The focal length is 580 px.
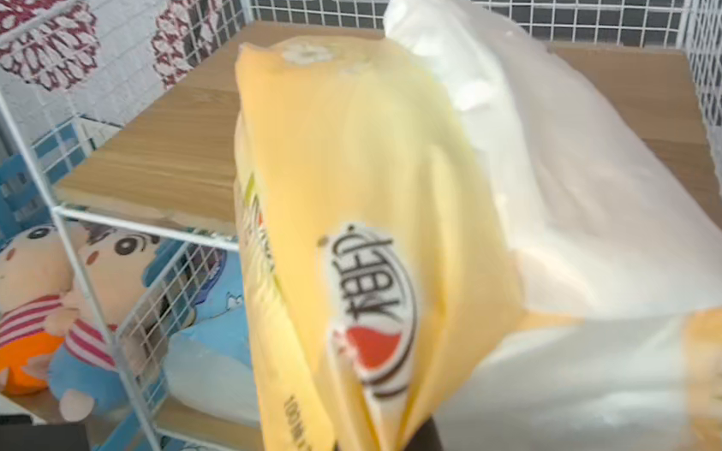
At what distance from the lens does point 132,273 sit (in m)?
0.61

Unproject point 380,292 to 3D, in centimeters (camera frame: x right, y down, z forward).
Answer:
(0.3, 0.9, 9.1)

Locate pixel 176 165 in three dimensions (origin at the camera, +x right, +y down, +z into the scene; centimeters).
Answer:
(-9.0, -3.0, 28.6)

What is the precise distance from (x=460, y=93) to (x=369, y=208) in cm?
4.7

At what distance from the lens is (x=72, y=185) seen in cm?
28.5

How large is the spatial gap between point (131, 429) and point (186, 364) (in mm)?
280

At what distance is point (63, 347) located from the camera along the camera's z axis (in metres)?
0.62

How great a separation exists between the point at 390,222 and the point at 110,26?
0.67 meters

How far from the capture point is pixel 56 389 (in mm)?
603

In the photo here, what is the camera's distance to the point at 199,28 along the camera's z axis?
1.649 ft

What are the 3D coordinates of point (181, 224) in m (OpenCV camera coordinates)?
(-0.079, -0.003, 0.263)

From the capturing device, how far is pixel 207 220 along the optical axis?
25.7 centimetres

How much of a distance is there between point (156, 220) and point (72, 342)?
40.5 centimetres

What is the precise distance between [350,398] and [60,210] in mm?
250

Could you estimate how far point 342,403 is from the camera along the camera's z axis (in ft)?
0.28

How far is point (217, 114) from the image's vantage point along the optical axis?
12.49 inches

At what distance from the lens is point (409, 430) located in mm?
85
